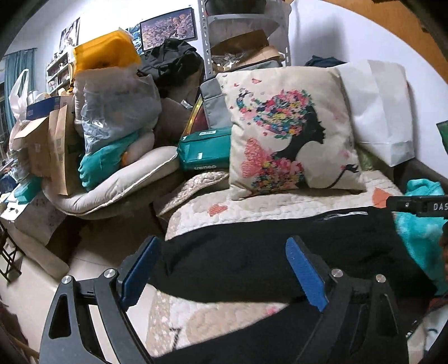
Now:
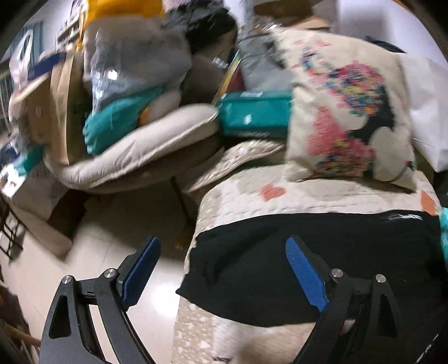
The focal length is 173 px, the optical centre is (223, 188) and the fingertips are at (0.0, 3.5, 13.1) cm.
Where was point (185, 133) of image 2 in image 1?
[155, 170]
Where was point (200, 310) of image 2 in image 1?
[162, 294]
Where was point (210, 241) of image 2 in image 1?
[170, 245]
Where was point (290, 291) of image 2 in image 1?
[224, 277]
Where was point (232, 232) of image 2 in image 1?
[185, 239]
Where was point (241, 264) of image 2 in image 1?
[189, 259]
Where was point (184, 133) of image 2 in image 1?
[154, 170]
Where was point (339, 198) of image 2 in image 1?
[273, 208]
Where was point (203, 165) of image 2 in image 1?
[169, 195]
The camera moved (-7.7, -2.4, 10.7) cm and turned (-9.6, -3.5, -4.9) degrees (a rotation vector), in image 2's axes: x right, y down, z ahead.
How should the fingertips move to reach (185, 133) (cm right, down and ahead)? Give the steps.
Same point in image 1: (155, 170)
Lens distortion: too large to triangulate
Depth: about 30.6 cm
Right of the camera: about -7.2 cm
Down from the camera: about -10.2 cm
From the fingertips = (right, down, depth) - fingertips = (-7.2, -10.2, 30.6) - (0.0, 3.5, 13.1) = (-7.2, -13.7, 17.5) cm
Between the fingers? no
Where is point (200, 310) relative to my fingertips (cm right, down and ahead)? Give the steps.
Same point in image 1: (162, 294)
Lens distortion: large, but it has little effect on this depth
With the camera's turn undone = (162, 294) rotated by (9.6, 3.5, 4.9) degrees = (171, 252)
Disparity in y = 252 - 310 = -58 px
Pixels from centre = 252 - 188 = 64 px
Depth = (focal length * move down - pixels from centre * move ahead) / disparity = (173 * (-2.4) - 64 * 10.7) / (-58) = (-415.2 - 684.8) / (-58) = -1100 / (-58) = 19.0 cm
Right of the camera: about -3.1 cm
Down from the camera: about 16.5 cm
From the fingertips = (right, down, depth) - fingertips = (-3.1, 16.5, 19.0) - (0.0, 3.5, 13.1) = (-3.1, 13.0, 5.9) cm
Between the fingers? no
